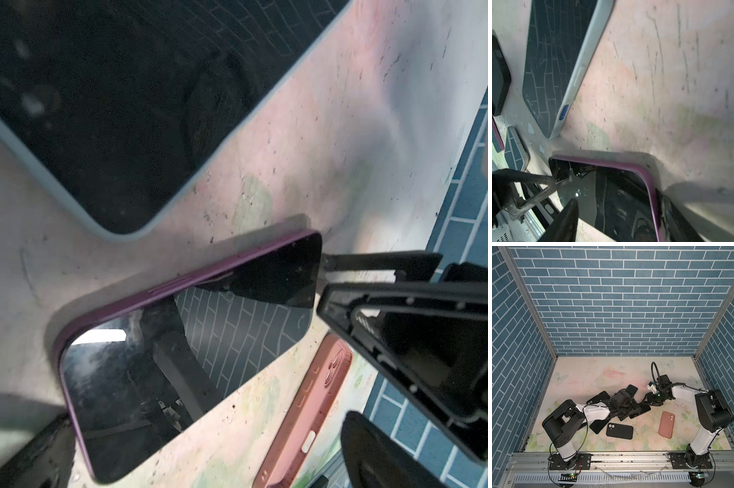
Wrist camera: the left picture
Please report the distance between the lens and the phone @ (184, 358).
12cm.
